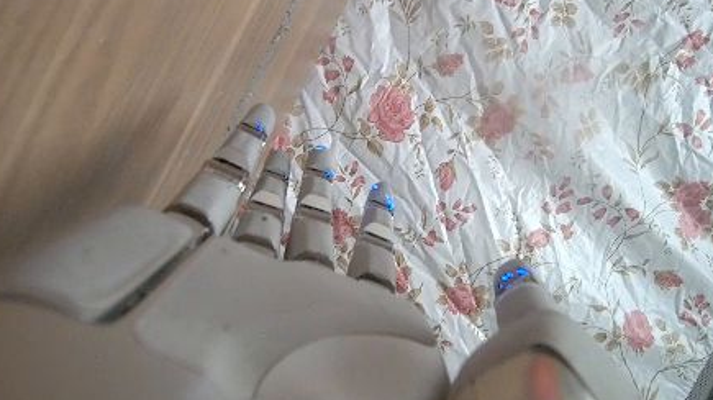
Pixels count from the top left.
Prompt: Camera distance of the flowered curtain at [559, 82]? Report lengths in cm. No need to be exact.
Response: The camera is 59cm from the flowered curtain at [559, 82].

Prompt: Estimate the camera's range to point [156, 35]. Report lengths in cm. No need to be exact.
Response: 15cm, roughly.

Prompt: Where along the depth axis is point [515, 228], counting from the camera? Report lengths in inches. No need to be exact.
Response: Roughly 24in.

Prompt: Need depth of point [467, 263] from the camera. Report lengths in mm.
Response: Maybe 606mm.

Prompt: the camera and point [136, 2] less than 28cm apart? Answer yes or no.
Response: Yes.

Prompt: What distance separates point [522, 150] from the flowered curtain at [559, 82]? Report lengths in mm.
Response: Estimated: 114mm.

